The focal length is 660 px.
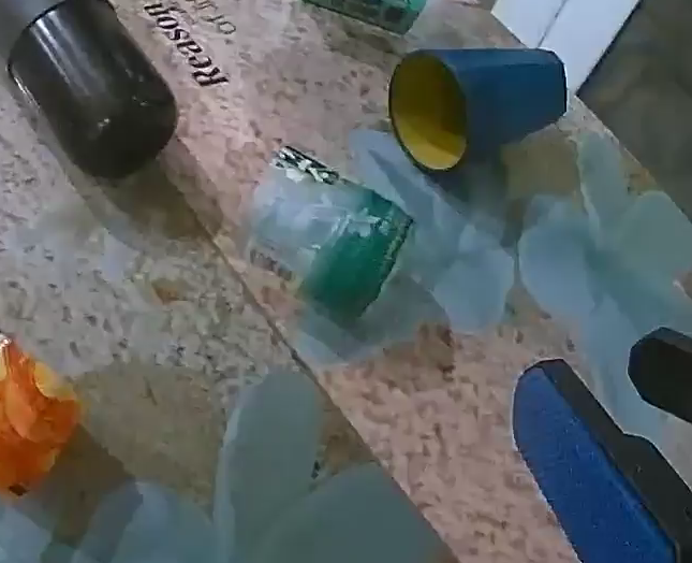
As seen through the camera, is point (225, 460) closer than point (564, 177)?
Yes

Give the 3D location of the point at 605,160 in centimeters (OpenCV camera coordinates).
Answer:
(20.4, -8.6, 48.0)

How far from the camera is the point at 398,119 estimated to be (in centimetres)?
42.3

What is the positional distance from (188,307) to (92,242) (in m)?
0.064

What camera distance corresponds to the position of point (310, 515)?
311 mm

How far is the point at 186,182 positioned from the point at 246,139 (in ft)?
0.164

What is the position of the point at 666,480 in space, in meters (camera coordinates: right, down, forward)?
(0.046, 0.030, 0.084)

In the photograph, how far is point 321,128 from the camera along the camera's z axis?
415mm

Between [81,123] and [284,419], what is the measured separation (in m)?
0.182

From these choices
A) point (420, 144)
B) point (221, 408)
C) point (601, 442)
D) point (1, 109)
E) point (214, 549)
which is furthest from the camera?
point (420, 144)

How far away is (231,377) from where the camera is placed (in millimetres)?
329

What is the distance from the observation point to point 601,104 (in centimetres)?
146.7

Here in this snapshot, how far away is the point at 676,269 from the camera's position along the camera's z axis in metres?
0.452

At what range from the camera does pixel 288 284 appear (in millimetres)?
361

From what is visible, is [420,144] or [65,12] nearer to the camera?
[65,12]

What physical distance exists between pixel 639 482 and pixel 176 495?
10.00 inches

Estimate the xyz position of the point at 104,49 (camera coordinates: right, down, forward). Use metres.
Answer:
(-0.127, -0.121, 0.316)

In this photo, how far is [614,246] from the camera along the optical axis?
1.453ft

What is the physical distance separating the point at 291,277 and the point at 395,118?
15.1 cm

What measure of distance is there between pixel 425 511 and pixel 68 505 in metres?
0.176

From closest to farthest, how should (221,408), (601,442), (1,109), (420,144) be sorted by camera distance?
(601,442)
(221,408)
(1,109)
(420,144)

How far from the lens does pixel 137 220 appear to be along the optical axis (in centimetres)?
35.1

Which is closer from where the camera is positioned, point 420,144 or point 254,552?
point 254,552
